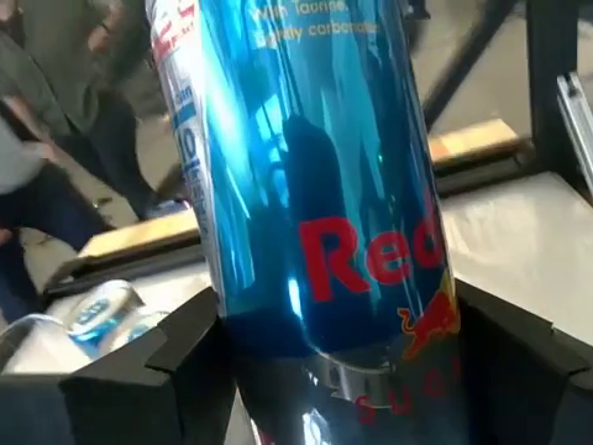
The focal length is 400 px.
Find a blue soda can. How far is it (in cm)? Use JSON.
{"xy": [289, 88], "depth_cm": 6.9}
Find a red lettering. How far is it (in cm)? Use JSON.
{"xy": [388, 249], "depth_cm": 7.1}
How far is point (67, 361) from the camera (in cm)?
48.1
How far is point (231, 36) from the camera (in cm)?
7.0
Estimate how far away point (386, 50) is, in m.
0.074
